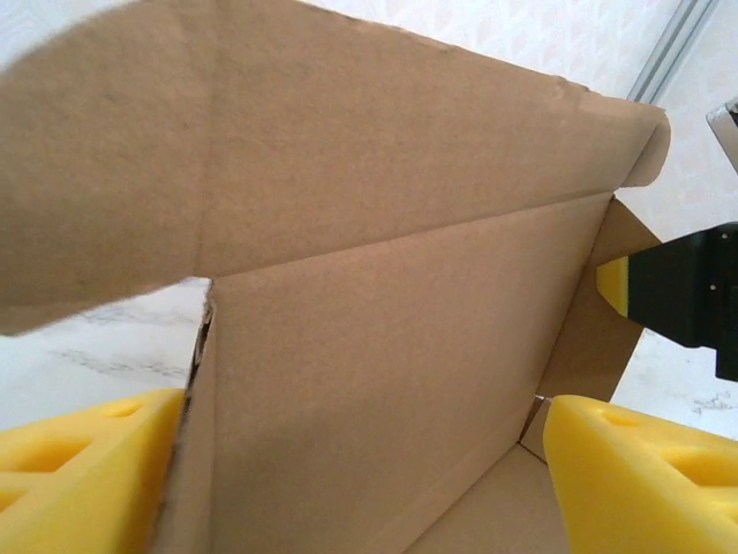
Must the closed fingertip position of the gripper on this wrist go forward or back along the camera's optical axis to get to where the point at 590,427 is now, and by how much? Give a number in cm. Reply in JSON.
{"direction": "back", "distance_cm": 1.8}

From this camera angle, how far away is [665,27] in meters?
0.663

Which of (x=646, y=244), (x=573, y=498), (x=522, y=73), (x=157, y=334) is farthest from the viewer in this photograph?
(x=157, y=334)

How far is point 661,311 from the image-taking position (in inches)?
9.21

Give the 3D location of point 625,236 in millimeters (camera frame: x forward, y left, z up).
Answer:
(255, -147, 22)

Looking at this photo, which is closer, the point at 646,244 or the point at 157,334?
the point at 646,244

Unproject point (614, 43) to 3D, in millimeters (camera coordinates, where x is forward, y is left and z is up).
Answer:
(626, -346, 325)

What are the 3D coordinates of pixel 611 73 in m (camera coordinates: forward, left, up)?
(0.664, -0.363, 0.300)

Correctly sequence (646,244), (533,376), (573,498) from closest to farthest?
(573,498)
(646,244)
(533,376)

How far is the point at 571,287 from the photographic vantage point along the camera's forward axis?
0.887ft

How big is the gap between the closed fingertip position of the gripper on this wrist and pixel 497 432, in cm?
21.9

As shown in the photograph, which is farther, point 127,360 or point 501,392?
point 127,360

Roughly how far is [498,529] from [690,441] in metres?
0.246

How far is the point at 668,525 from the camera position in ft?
0.191

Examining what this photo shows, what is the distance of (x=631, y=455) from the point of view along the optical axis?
6.7 cm

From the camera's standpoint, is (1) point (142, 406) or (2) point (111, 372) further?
(2) point (111, 372)

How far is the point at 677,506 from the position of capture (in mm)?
57

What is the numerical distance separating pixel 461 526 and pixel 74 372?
270 millimetres

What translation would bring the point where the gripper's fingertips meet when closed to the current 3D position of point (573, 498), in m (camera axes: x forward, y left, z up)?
(-0.011, -0.038, -0.012)

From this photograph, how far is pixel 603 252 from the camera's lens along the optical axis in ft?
0.869

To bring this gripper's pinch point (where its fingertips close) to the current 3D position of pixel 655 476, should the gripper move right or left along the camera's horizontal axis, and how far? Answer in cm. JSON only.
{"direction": "right", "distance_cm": 3.9}

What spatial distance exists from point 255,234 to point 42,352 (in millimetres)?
305

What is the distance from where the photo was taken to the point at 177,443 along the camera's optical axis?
86 mm

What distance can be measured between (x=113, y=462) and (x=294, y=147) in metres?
0.059

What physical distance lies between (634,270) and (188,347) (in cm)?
30.8

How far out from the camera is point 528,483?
0.314m
